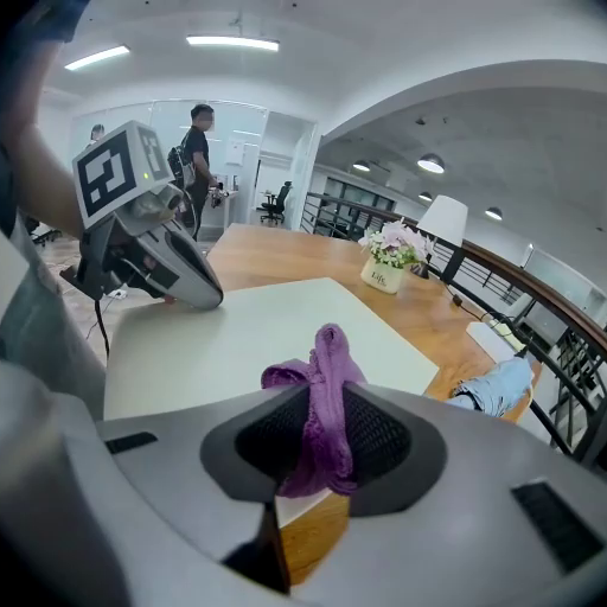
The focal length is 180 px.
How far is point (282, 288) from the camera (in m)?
0.272
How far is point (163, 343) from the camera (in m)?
0.132
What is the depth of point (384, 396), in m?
0.084
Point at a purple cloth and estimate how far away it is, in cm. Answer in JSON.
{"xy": [325, 465], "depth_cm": 8.9}
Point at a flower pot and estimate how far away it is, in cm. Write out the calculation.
Pixel: (383, 276)
Endpoints: (363, 269), (400, 283)
Size in the image = √((400 − 363)² + (283 − 269)²) = 40 px
Physical size ≈ 11.4 cm
Distance from the camera = focal length × physical size / size in the image = 180 × 11.4 / 40 = 51.3 cm
